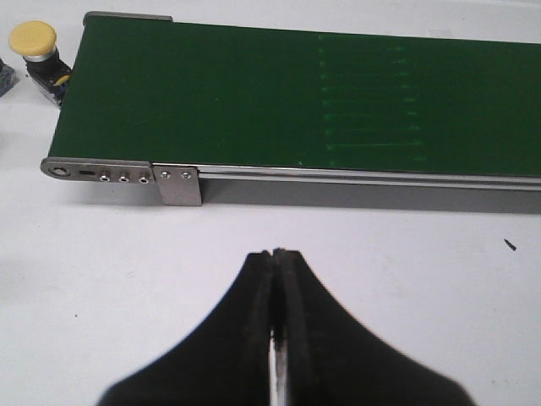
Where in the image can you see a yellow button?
(36, 48)

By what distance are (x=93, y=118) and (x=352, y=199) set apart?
0.773 ft

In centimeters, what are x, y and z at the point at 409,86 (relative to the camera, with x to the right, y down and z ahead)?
(12.3, -8.6, 37.0)

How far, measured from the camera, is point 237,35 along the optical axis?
38.1 cm

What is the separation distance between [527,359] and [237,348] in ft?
1.185

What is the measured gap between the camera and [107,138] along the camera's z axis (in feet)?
1.051

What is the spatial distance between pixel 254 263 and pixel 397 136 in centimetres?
26.5

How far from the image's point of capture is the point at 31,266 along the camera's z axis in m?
0.339

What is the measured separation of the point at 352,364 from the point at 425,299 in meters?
0.322

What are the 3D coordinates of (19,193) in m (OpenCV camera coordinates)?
(-0.221, 0.008, 0.366)

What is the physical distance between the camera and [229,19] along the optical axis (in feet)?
1.599

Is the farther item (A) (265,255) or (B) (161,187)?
(B) (161,187)

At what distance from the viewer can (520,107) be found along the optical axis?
36.8 cm

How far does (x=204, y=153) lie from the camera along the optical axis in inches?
12.64

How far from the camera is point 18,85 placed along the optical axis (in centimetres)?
41.8

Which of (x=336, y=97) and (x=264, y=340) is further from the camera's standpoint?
(x=336, y=97)

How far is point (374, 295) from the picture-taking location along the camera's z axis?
351 mm

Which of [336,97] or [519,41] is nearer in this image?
[336,97]
